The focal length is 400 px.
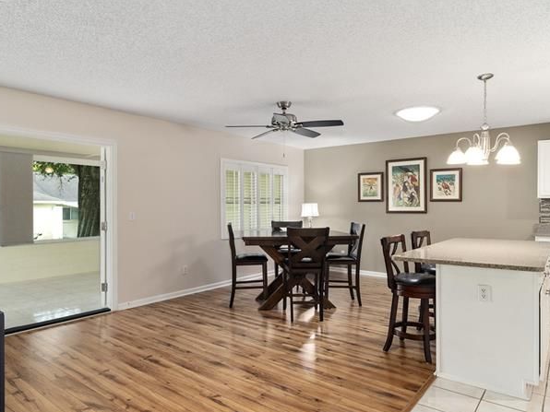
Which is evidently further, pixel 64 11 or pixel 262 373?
pixel 262 373

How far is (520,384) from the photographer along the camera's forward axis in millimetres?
2627

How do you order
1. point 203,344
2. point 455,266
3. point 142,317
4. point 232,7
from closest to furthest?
point 232,7 → point 455,266 → point 203,344 → point 142,317

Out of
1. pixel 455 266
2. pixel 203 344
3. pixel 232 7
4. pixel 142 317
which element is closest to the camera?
pixel 232 7

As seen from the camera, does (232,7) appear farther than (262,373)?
No

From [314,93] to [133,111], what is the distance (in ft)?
7.04

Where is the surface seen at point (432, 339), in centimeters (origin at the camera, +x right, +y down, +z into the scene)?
(136, 117, 357)

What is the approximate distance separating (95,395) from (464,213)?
547cm

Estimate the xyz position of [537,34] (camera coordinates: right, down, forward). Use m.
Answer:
(1.72, -1.13, 2.74)

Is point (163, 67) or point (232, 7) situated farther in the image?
point (163, 67)

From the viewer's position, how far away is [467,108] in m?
4.69

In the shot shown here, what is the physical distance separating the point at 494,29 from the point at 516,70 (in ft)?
3.18

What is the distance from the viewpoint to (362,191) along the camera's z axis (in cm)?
712

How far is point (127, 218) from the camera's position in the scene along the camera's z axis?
472 centimetres

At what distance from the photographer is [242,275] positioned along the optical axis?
6.56m

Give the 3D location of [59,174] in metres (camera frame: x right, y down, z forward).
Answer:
(-4.08, -0.60, 7.46)

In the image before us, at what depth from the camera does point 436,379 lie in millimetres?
2890

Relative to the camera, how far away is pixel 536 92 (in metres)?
4.07

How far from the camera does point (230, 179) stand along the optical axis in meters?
6.24

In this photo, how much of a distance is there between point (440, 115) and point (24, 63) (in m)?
4.44

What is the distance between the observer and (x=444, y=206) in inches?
249

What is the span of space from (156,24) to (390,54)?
1.69 m

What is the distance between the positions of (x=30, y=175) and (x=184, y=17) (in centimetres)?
567
